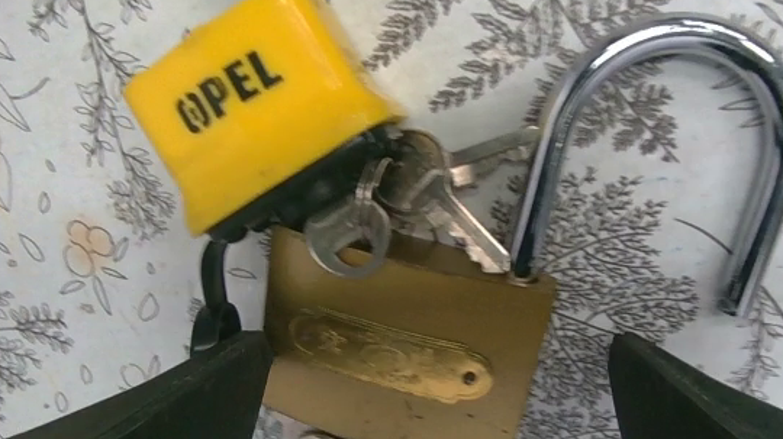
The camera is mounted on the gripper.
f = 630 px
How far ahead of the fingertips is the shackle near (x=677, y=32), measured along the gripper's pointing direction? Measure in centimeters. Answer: About 3.3 cm, forward only.
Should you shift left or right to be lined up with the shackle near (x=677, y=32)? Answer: The answer is right.
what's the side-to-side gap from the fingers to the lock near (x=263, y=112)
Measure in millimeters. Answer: My estimate is 33 mm left.
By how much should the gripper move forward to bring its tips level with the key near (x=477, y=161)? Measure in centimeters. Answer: Estimated 2.7 cm.
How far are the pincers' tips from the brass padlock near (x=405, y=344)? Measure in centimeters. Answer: The brass padlock near (x=405, y=344) is 1.2 cm away.
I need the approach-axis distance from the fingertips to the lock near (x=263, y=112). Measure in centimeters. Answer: About 1.6 cm along the axis.
